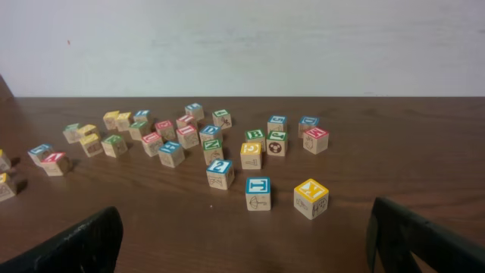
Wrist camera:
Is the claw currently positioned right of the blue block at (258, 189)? no
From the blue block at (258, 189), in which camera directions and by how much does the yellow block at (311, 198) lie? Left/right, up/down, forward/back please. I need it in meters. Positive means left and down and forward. [-0.059, 0.006, -0.019]
